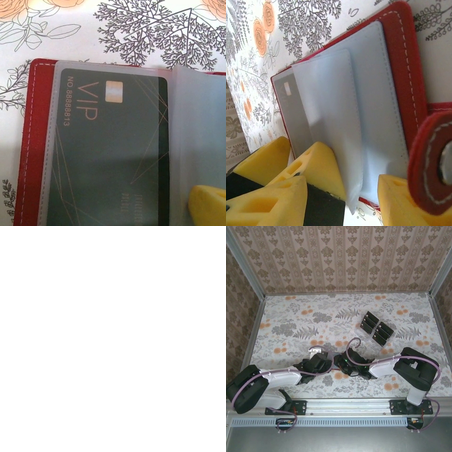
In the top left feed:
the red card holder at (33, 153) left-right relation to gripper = Left
